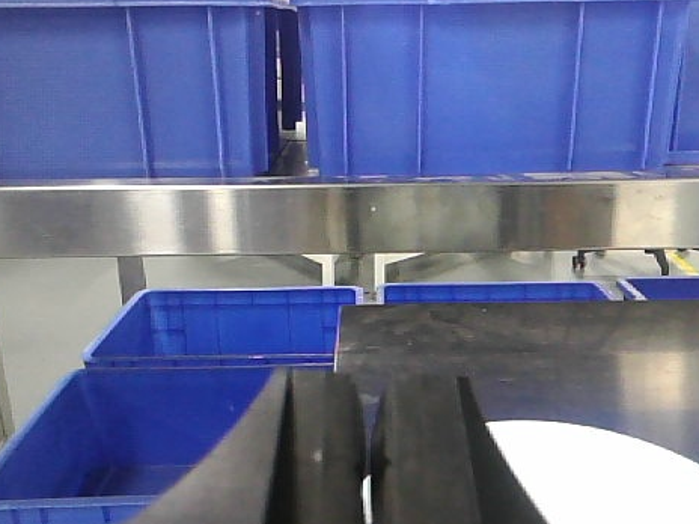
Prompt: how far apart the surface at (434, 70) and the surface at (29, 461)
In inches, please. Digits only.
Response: 27.5

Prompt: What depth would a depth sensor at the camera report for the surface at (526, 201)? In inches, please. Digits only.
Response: 23.9

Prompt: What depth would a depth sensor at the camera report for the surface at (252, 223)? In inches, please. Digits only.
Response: 24.3

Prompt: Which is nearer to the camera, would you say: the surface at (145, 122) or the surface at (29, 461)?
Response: surface at (145, 122)

